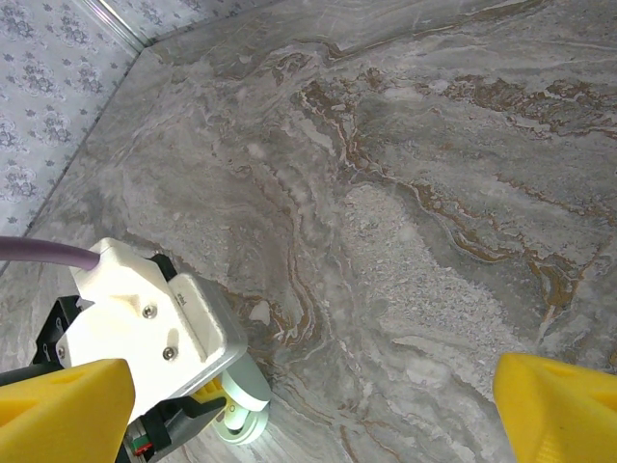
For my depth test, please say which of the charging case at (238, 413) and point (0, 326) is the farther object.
point (0, 326)

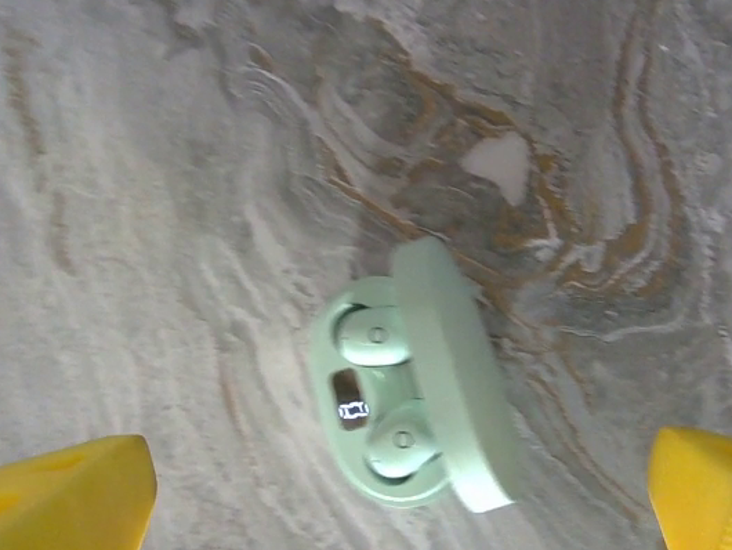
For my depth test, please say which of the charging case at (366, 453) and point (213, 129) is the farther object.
point (213, 129)

